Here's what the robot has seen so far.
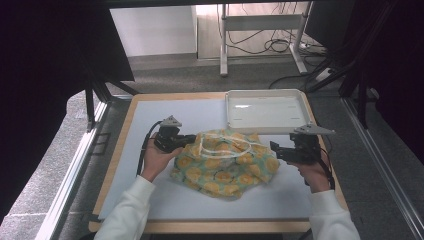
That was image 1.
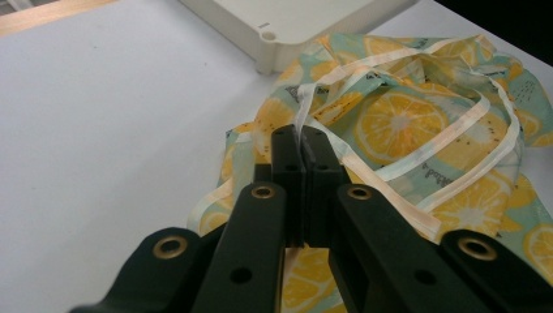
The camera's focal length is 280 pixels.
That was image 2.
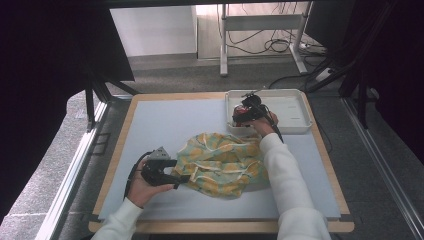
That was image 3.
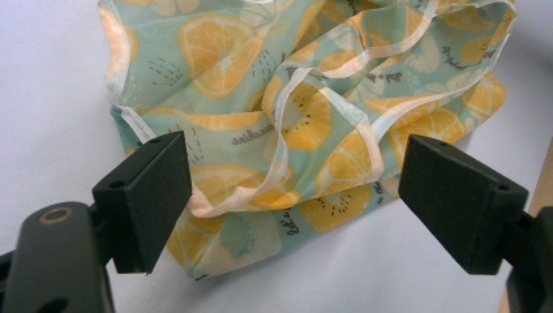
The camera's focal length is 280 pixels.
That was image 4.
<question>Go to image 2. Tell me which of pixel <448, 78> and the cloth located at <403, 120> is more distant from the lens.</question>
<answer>Pixel <448, 78> is deeper.</answer>
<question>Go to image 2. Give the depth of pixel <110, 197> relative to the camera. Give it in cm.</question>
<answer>Its depth is about 19.0 centimetres.</answer>
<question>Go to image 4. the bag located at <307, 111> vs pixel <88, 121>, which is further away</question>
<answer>Pixel <88, 121>, I'd say.</answer>
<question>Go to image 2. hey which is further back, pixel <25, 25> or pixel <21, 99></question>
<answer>Pixel <25, 25> is further.</answer>
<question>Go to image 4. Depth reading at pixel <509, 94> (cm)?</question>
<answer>24.2 centimetres.</answer>
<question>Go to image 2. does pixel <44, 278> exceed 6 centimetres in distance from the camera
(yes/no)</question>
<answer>Yes</answer>
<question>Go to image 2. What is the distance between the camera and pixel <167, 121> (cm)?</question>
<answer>It's 22.9 centimetres away.</answer>
